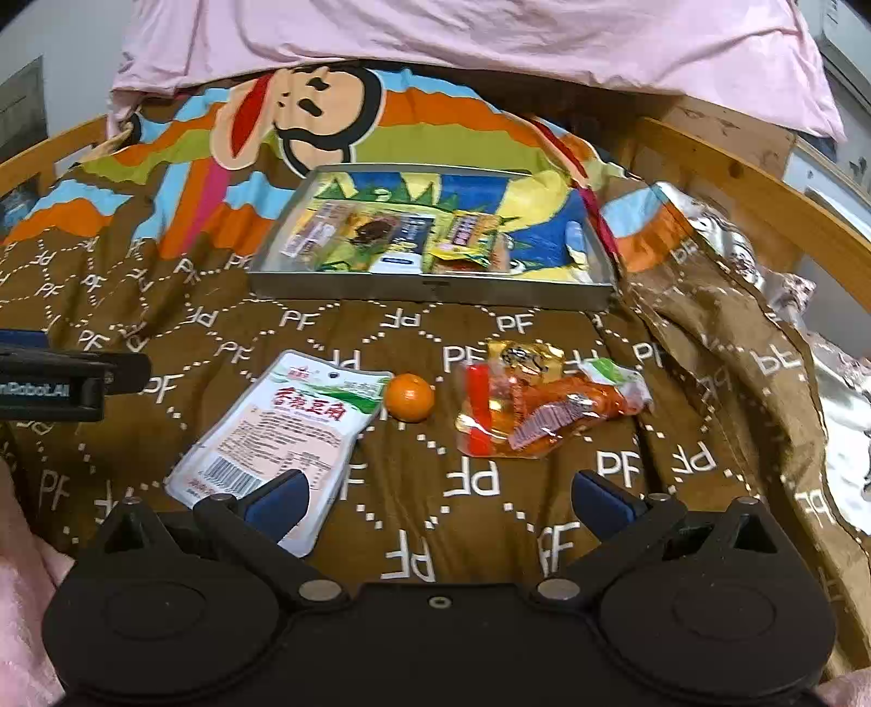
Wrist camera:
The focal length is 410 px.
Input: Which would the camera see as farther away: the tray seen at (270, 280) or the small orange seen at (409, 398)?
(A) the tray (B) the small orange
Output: A
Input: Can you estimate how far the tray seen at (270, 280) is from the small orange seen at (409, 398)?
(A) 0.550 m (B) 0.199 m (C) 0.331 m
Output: B
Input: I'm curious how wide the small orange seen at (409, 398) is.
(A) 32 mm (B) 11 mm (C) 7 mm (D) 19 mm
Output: A
